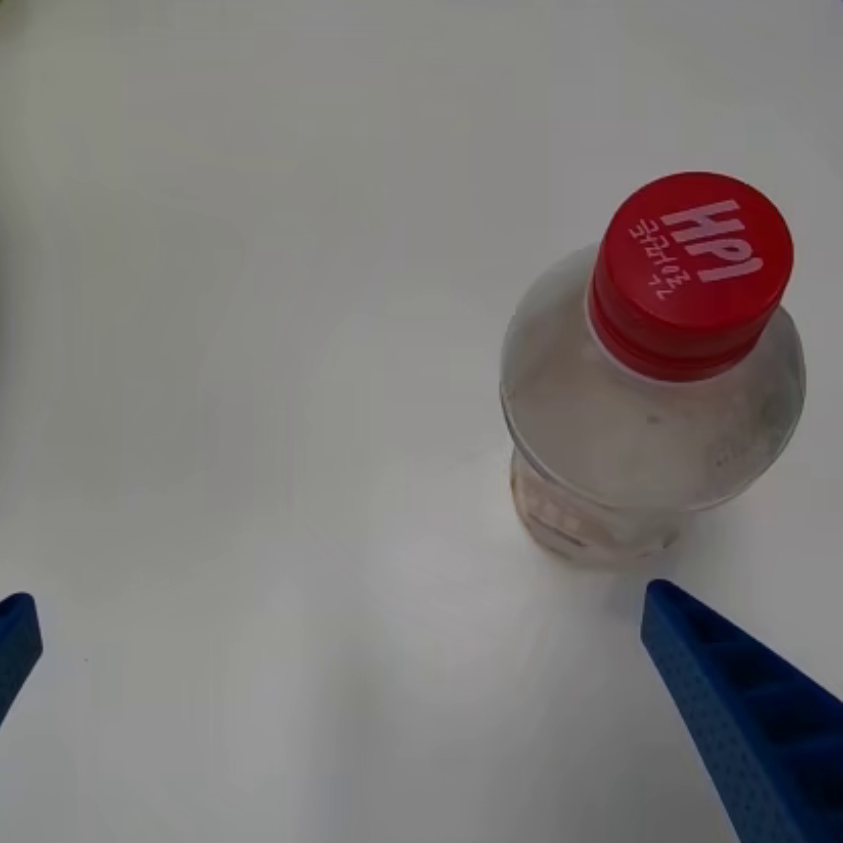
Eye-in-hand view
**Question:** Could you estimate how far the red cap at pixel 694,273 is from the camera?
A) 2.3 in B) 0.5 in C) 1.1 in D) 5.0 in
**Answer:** D

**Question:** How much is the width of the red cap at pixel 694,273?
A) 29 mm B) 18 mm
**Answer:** A

